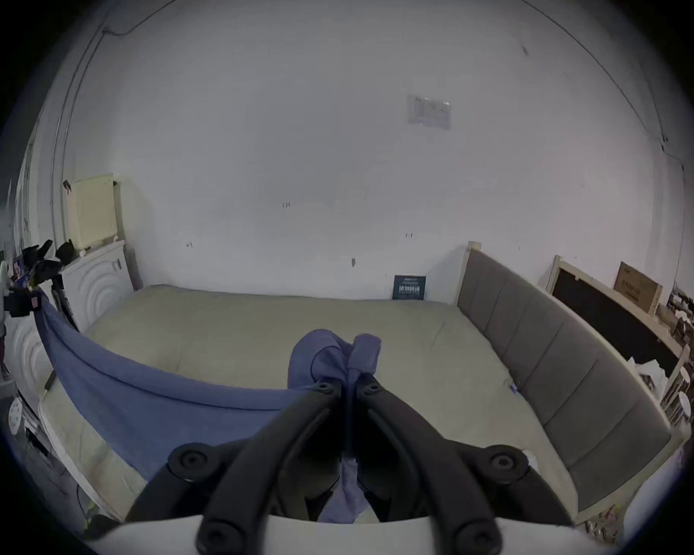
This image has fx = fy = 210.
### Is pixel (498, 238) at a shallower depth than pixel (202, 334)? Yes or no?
No.

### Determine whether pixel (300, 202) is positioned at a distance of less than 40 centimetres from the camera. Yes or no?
No.

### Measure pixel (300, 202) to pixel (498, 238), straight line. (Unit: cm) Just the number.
107.4

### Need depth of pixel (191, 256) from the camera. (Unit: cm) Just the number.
107.2

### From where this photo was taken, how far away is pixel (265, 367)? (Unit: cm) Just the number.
62.3

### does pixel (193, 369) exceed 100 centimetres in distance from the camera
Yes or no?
No.

